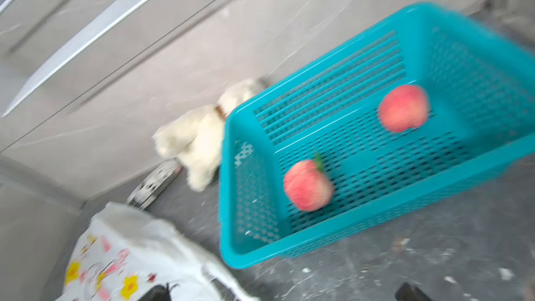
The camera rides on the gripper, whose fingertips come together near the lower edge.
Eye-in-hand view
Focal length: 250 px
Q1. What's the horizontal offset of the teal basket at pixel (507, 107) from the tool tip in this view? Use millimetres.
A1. Should be 231 mm to the right.

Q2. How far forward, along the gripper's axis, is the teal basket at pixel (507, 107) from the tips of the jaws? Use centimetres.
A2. About 19.4 cm, forward only.

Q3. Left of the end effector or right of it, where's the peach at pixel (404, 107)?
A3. Should be right.

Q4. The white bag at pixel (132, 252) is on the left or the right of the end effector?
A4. Should be left.

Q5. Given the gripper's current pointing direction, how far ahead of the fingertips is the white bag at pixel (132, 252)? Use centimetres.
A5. Approximately 24.4 cm.

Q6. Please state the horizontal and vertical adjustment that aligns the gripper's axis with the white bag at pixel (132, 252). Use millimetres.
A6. Move 272 mm to the left and 239 mm down.

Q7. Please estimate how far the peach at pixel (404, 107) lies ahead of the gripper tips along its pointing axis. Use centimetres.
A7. Around 25.8 cm to go.

